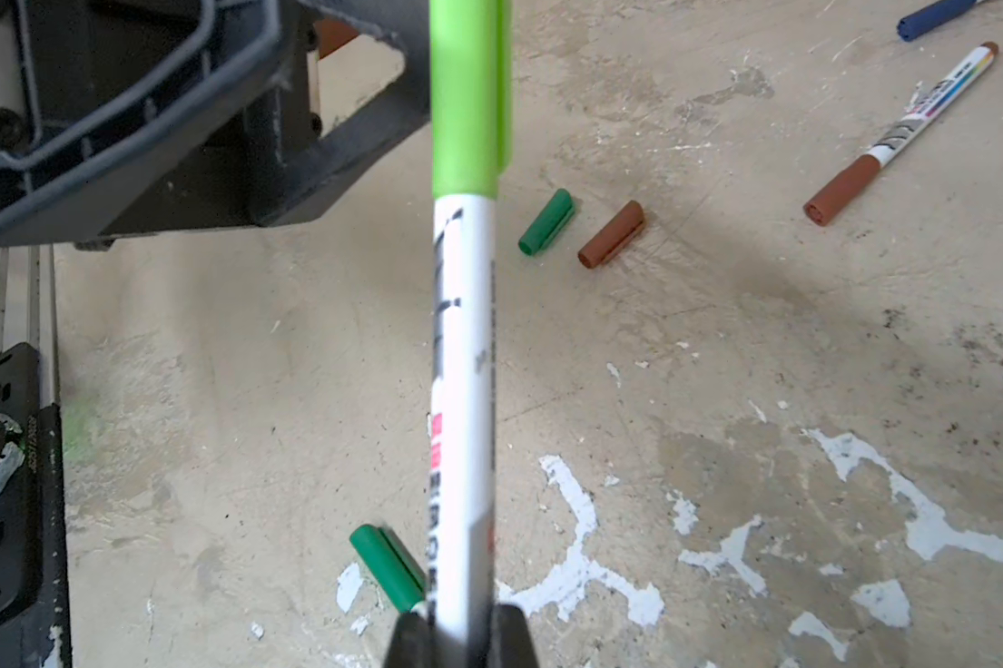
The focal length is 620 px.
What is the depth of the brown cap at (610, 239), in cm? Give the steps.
Physical size: about 4.3 cm
Edges: (584, 266), (642, 208)
Size in the image = sqrt((642 - 584)^2 + (266 - 208)^2) = 82 px
Depth = focal length * physical size / size in the image = 620 * 4.3 / 82 = 32.5 cm
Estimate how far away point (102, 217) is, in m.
0.12
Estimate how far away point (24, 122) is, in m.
0.12
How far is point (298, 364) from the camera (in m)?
0.35
